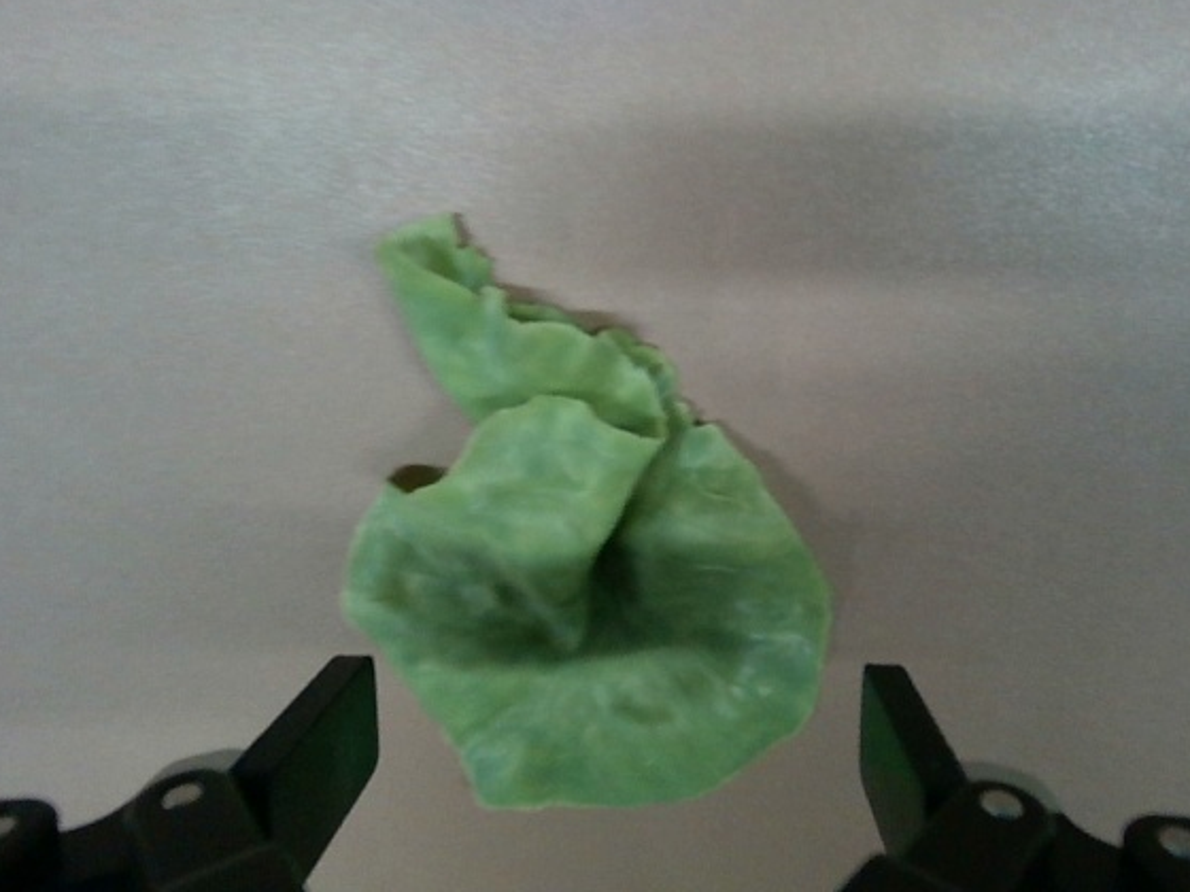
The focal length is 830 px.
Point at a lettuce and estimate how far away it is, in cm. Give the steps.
Pixel: (602, 604)
Edge pixels: (376, 642), (690, 413)
Size in pixels = √((690 − 376)² + (642 − 413)²) = 389 px
Physical size ≈ 9.2 cm
Depth = focal length × physical size / size in pixels = 830 × 9.2 / 389 = 19.6 cm
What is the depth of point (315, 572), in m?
0.190
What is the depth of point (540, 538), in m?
0.173
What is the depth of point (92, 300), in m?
0.173
